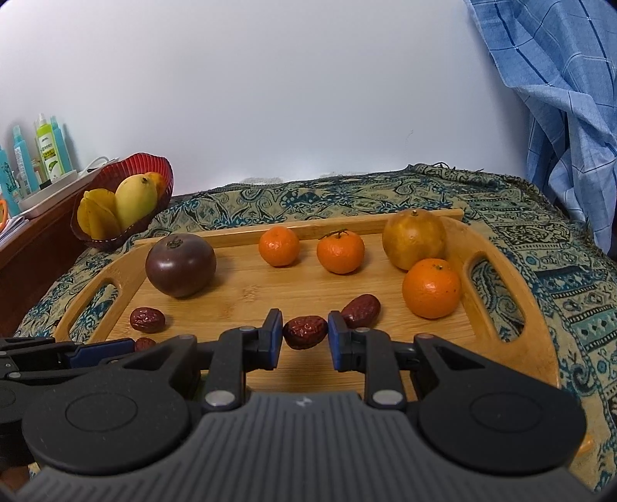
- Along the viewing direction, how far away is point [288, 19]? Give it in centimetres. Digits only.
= 43.5
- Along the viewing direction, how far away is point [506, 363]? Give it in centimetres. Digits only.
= 12.9
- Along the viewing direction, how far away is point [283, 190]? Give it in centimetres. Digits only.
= 41.1
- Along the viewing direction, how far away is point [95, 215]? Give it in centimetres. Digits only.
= 35.1
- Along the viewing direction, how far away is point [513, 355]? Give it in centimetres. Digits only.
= 12.7
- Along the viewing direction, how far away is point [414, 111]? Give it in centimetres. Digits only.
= 51.1
